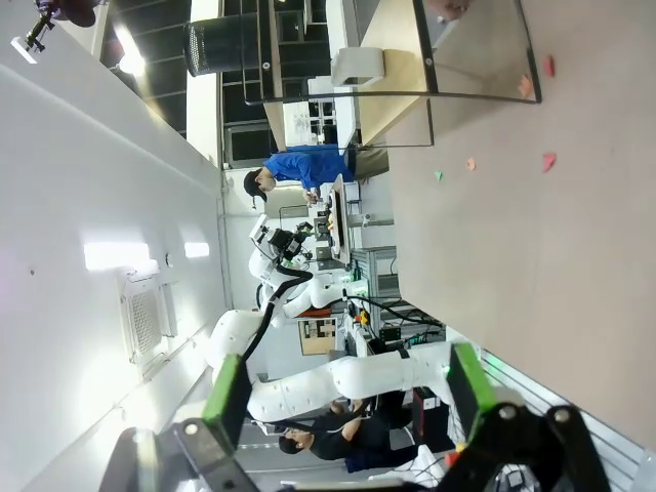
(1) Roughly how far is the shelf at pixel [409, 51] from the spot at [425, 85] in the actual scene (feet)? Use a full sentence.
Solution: The Euclidean distance from the shelf at pixel [409, 51] to the spot at [425, 85] measures 0.2 feet.
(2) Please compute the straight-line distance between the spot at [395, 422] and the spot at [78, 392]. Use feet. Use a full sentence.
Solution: The spot at [395, 422] and the spot at [78, 392] are 7.1 feet apart.
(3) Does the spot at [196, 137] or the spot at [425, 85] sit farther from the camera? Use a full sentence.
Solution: Between the spot at [425, 85] and the spot at [196, 137], the one that lies farther from the camera is the spot at [196, 137].
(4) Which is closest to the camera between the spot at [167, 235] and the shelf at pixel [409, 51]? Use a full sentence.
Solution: Comparing how far the spot at [167, 235] and the shelf at pixel [409, 51] are from the camera, the nearer is the shelf at pixel [409, 51].
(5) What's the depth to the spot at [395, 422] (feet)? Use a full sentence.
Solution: From the viewpoint of this photo, the spot at [395, 422] is 8.0 feet away.
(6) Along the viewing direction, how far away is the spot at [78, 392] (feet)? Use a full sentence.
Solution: The picture puts the spot at [78, 392] at a depth of 6.0 feet.
